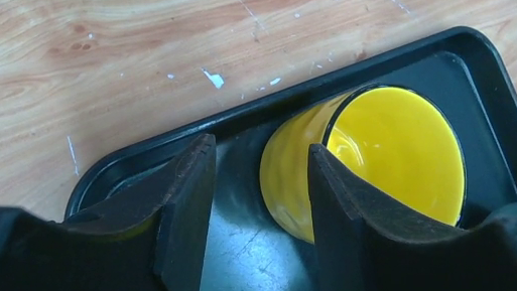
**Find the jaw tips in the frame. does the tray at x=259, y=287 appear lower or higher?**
lower

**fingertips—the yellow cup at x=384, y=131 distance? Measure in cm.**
11.5 cm

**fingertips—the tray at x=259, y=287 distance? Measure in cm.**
12.8 cm

